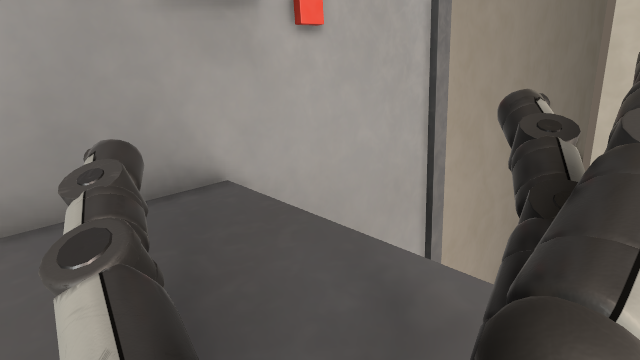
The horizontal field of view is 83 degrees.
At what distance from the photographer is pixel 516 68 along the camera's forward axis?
3112 millimetres

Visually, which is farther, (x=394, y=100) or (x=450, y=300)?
(x=394, y=100)

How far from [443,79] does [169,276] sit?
78.5 centimetres

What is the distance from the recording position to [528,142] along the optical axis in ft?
0.345

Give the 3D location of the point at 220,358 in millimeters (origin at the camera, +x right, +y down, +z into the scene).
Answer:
(-57, 103, 208)

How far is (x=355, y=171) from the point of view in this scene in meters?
0.758

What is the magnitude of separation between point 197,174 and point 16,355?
0.334 meters

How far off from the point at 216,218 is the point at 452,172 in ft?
8.411

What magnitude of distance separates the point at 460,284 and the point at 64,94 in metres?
0.458

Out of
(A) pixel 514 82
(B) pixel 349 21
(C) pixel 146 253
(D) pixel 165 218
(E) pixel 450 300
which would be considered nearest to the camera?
(C) pixel 146 253

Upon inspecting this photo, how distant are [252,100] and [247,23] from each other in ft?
0.371

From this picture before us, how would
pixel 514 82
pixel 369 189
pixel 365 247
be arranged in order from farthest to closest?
pixel 514 82 > pixel 369 189 > pixel 365 247

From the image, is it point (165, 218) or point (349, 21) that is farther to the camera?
point (349, 21)

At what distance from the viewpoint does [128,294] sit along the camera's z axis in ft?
0.251

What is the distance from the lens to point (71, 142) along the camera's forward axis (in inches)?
16.77

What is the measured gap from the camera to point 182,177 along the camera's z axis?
0.520 m

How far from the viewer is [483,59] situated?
2.714m

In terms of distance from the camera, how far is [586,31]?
4128mm

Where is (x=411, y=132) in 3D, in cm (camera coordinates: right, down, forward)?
(21.9, -11.4, 86.2)

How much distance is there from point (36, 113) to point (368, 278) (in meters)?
0.402

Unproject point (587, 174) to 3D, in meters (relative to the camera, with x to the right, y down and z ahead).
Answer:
(0.047, -0.001, 0.064)

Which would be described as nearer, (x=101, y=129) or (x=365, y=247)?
(x=365, y=247)

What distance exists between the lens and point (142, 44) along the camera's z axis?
0.456m
